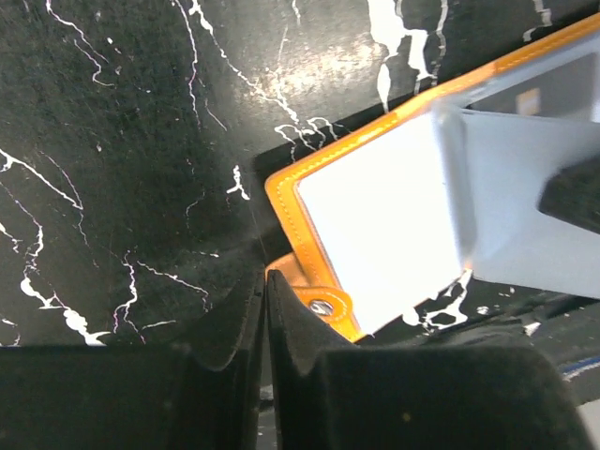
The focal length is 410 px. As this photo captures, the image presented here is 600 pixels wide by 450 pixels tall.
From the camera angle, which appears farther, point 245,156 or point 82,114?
point 245,156

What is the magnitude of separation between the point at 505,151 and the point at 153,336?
174 mm

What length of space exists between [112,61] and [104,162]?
0.04 metres

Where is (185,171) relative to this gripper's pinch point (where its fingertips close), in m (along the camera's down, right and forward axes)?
(-0.040, -0.031, 0.007)

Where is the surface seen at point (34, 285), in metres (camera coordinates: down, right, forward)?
(0.026, -0.114, 0.165)

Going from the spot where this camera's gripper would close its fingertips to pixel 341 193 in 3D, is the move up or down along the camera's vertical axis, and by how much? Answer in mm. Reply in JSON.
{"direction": "up", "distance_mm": 32}

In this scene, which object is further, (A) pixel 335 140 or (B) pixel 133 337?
(B) pixel 133 337

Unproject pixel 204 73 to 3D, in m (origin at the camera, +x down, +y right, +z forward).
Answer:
(-0.053, -0.033, 0.139)

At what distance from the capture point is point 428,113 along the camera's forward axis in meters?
0.16

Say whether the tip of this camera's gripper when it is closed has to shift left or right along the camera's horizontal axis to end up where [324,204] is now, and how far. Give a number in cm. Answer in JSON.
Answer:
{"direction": "right", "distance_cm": 2.3}

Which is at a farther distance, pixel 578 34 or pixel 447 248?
pixel 447 248

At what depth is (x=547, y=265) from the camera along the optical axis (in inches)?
6.55

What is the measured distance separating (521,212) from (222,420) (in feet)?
0.48

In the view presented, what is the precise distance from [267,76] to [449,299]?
162 mm

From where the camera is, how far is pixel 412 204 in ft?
0.59

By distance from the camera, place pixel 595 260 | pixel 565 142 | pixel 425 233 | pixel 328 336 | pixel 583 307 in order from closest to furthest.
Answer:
1. pixel 328 336
2. pixel 565 142
3. pixel 595 260
4. pixel 425 233
5. pixel 583 307

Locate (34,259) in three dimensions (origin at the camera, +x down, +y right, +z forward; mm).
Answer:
(14, -110, 159)

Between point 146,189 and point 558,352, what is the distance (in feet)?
0.98

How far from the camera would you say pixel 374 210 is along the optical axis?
174mm

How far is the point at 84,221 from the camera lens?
0.16m

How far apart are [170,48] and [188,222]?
6.8 centimetres

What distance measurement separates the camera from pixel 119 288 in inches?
6.95

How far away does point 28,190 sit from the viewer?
14.4cm

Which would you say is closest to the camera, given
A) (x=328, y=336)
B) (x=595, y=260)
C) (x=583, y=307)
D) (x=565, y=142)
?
(x=328, y=336)

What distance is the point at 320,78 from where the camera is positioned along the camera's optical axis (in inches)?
5.92

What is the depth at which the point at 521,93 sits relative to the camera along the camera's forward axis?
0.16 metres

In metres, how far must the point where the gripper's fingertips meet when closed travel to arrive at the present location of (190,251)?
0.04
